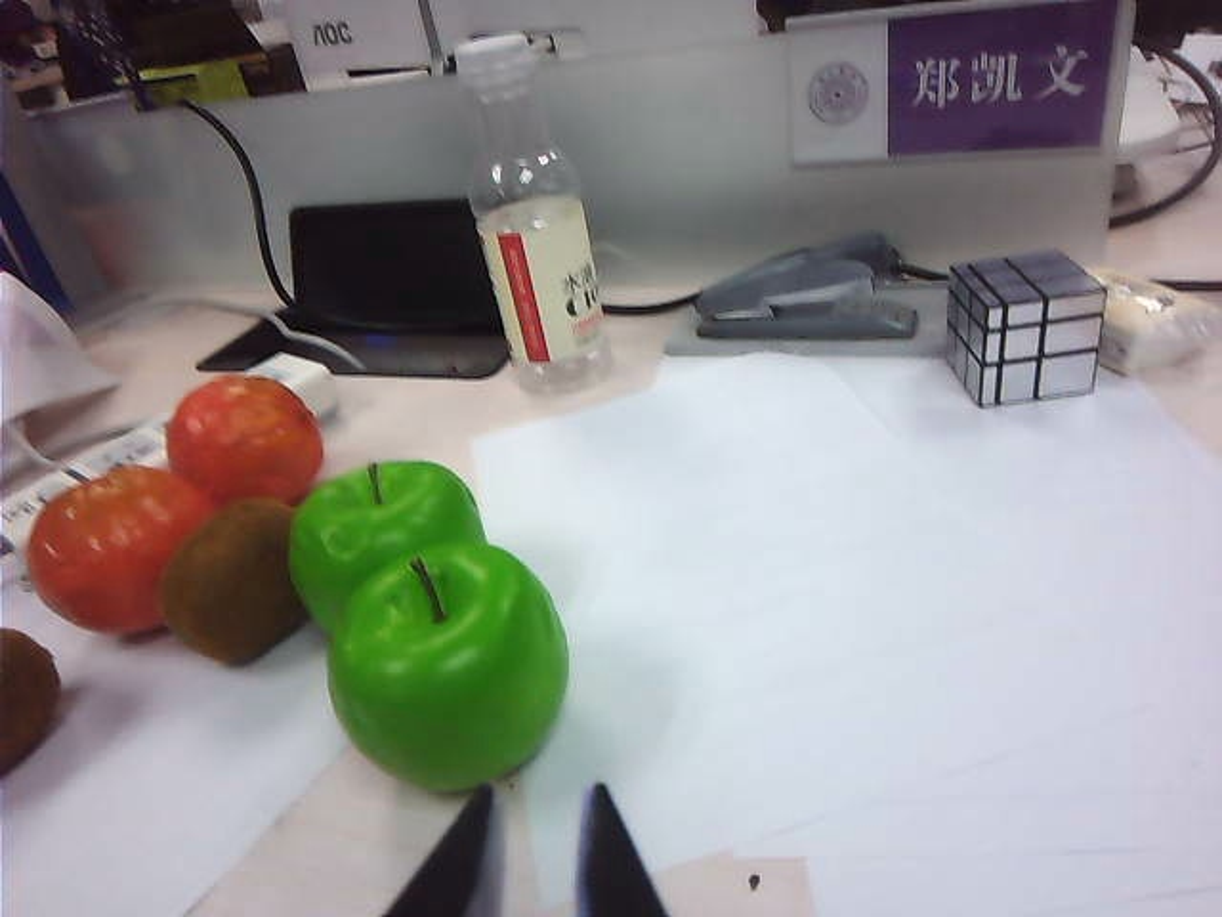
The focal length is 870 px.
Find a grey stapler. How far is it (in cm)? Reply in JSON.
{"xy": [837, 291], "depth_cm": 52.2}
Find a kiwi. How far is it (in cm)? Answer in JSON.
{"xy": [231, 602], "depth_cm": 36.3}
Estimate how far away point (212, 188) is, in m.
0.756
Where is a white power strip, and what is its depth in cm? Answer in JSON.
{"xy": [142, 447], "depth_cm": 49.6}
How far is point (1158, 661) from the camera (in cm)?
30.4
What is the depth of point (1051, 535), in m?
0.365
